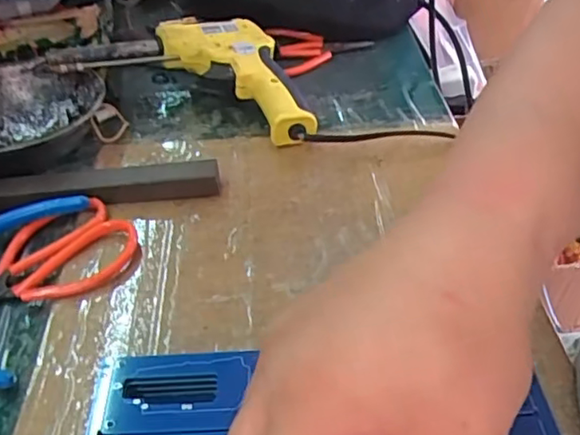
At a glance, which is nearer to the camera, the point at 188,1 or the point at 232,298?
the point at 232,298

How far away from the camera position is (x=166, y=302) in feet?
1.076

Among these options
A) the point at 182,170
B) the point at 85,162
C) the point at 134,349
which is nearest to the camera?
the point at 134,349

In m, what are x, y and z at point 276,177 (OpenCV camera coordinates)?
(-0.009, -0.027, 0.415)

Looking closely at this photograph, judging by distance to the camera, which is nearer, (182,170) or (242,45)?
(182,170)

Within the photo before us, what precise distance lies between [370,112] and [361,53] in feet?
0.299

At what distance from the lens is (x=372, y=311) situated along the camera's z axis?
180mm

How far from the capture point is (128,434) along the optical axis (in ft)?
0.819

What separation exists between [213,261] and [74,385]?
0.338ft

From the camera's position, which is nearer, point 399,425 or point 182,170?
point 399,425

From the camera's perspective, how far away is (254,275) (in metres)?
0.343

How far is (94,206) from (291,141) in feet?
0.465

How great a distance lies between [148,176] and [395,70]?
245mm

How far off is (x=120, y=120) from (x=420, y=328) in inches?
14.42

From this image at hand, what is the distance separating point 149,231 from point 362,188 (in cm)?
13.8

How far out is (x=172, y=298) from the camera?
1.084 feet

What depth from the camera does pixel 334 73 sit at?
0.520 meters

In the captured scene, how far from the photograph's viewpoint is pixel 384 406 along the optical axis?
6.70 inches

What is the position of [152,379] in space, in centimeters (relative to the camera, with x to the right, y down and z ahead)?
(-6.2, 7.3, 27.1)

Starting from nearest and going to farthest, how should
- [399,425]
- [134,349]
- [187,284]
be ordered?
[399,425] < [134,349] < [187,284]

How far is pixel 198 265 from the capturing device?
0.349 metres

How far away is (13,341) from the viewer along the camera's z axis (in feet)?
1.033

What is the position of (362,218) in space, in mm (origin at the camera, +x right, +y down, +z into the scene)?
(44, 1, 377)
